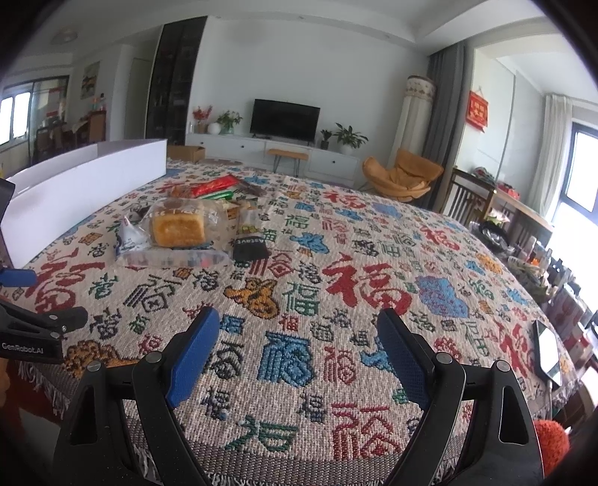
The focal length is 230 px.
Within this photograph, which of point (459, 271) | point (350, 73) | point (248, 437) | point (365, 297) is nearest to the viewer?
point (248, 437)

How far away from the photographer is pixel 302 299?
24.1cm

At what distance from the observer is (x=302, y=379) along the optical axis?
159 mm

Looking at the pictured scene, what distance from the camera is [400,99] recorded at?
2.37 m

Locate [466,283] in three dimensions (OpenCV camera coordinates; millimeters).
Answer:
(303, 65, 327)

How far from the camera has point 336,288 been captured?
26.8 cm

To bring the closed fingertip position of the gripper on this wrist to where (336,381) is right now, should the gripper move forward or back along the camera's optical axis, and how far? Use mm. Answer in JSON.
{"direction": "forward", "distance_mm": 32}

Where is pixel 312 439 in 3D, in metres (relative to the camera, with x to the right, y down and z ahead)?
(0.011, 0.129, 0.116)

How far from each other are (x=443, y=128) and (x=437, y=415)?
2944 millimetres

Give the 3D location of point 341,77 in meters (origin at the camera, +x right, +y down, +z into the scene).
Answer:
(0.590, -2.193, 2.354)

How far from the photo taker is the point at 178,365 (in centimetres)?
6.2

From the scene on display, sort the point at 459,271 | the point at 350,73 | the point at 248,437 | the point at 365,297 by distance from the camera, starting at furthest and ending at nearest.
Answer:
the point at 350,73 > the point at 459,271 > the point at 365,297 > the point at 248,437

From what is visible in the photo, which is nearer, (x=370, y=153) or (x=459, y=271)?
(x=459, y=271)

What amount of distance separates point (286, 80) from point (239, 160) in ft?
4.14

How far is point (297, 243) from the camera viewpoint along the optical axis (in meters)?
0.34

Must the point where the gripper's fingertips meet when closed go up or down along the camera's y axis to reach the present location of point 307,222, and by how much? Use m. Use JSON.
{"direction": "up", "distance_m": 0.080}

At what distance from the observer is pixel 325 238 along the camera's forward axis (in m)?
0.37

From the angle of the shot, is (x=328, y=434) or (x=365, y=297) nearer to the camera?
(x=328, y=434)

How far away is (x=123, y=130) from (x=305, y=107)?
10.756 feet

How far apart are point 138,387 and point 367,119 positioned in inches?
126.07

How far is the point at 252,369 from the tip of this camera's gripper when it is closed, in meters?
0.07

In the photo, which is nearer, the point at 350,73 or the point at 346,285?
the point at 346,285

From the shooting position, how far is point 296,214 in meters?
0.44

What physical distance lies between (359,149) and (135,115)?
3775 mm

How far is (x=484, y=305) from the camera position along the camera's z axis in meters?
0.28

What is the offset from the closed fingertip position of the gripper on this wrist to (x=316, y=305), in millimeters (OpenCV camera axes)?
(20, 24, 107)

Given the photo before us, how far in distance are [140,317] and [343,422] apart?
0.20 m
